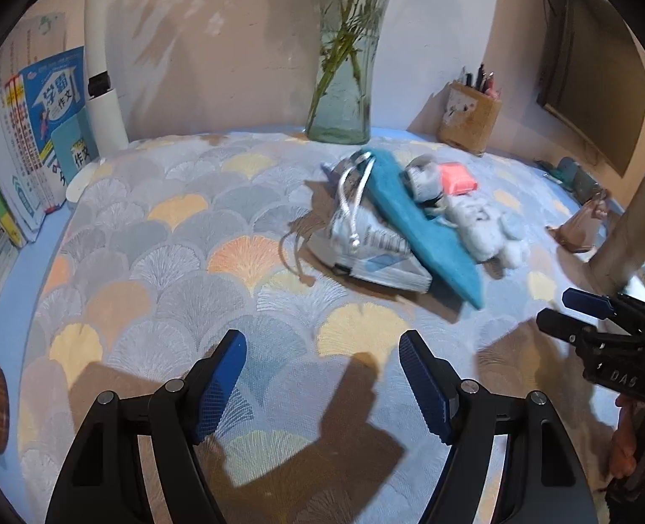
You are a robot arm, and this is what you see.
In the actual world, the fan-patterned desk mat at (x=163, y=245) is how far from point (x=282, y=289)?
I'd say 100mm.
Where along the depth axis is the fan-patterned desk mat at (x=163, y=245), counting from the camera?
I'd say 170mm.
Of point (x=399, y=231) and point (x=210, y=220), which has the smaller depth?
I'd say point (x=399, y=231).
